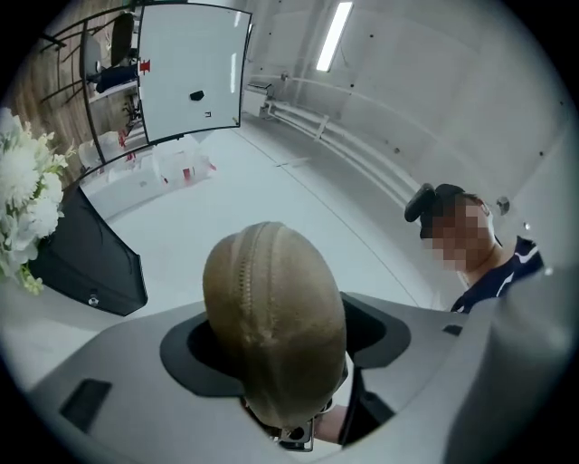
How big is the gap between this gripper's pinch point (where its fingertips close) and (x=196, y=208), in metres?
1.131

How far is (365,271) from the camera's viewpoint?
3.333 ft

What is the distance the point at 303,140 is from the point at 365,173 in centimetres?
169.5

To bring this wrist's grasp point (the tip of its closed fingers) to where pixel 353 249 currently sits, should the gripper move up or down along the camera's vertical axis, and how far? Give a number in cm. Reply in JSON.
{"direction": "down", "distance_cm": 12.7}

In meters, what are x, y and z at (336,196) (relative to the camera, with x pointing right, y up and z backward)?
(0.574, 0.392, -1.559)

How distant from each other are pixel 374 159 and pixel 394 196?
1.556 ft

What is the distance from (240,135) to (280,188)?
1557mm

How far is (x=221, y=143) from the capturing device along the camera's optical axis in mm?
1681

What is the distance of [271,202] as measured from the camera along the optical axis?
1.200 metres

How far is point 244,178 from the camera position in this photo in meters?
1.310

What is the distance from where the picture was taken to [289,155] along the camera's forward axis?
1923mm

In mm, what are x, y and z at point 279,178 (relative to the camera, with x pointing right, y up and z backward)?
(-98, 552, -1456)

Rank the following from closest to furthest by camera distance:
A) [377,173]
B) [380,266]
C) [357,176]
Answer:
[380,266] → [377,173] → [357,176]

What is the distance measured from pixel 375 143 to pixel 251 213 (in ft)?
7.816

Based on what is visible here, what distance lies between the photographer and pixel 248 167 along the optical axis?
145.4 centimetres

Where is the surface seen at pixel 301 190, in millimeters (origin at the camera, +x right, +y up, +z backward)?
(147, 410, -1428)

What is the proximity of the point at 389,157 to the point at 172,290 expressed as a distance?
3085 mm

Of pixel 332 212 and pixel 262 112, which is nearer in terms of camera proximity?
pixel 332 212

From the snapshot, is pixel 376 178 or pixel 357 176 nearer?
pixel 376 178

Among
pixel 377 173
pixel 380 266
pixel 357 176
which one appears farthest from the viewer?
pixel 357 176

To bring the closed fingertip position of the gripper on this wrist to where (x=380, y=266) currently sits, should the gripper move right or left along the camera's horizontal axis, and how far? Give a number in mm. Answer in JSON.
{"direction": "right", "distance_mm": 836}

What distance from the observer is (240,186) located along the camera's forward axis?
1.226m

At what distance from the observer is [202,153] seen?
1.044 meters

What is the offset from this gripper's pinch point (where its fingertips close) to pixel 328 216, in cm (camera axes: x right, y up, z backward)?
(38.9, 17.9, -118.5)

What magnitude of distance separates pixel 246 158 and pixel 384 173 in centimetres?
163.7

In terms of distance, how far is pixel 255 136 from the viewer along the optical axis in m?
2.112

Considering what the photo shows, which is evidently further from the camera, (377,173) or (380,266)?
(377,173)
